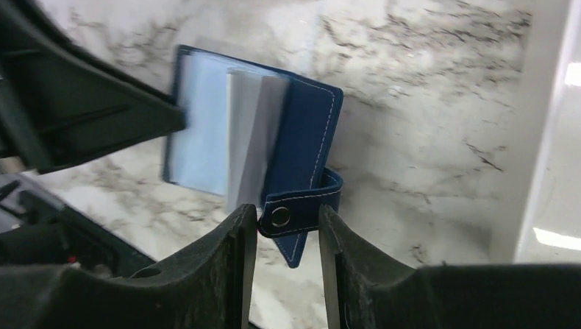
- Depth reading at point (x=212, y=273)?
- About 7.6 centimeters.
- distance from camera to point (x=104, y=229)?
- About 36.2 centimeters.
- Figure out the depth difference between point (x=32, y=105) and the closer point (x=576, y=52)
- About 2.4 centimeters.
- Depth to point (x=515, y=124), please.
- About 16.2 centimeters.
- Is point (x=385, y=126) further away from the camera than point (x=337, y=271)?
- Yes.
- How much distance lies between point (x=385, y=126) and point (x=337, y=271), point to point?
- About 13.3 centimeters.
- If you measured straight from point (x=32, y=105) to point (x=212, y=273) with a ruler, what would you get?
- About 16.1 centimeters.
